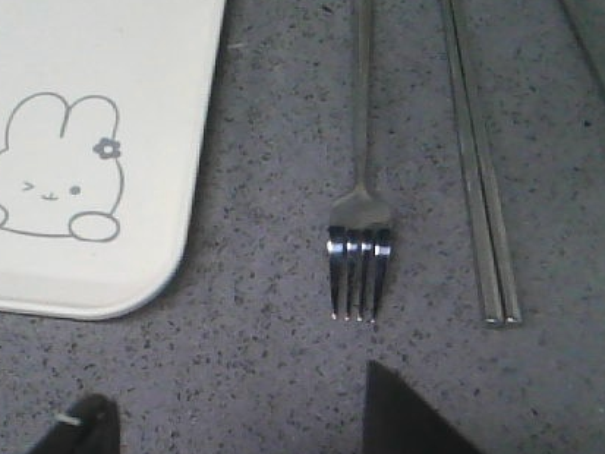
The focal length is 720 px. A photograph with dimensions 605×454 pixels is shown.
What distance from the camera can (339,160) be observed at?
30.8cm

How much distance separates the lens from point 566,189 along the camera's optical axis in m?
0.31

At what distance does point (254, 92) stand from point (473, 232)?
0.11 meters

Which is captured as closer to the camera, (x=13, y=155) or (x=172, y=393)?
(x=172, y=393)

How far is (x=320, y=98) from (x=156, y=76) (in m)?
0.07

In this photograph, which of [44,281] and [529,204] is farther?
[529,204]

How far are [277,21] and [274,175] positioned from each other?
84mm

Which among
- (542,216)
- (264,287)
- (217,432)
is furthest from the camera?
(542,216)

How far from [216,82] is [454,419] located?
0.570 feet

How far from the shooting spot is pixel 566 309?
11.12 inches

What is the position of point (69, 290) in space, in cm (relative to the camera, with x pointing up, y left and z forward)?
(-2.5, 9.0, 27.1)

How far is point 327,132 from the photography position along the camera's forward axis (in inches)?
12.37

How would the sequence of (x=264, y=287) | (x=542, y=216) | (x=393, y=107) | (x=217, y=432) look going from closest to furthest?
1. (x=217, y=432)
2. (x=264, y=287)
3. (x=542, y=216)
4. (x=393, y=107)

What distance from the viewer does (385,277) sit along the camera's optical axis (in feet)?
0.93

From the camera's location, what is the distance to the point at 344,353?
27.0cm

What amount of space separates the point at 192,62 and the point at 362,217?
4.22 inches

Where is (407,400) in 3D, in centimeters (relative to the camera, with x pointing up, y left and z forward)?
(-2.5, -1.5, 10.7)

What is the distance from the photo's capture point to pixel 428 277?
286 millimetres

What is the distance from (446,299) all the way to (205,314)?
0.09m

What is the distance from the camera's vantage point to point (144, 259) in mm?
280

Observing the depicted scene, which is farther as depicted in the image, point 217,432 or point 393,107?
point 393,107

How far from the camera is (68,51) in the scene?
12.80 inches

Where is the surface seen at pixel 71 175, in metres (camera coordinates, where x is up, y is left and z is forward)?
(0.022, 0.097, 0.296)
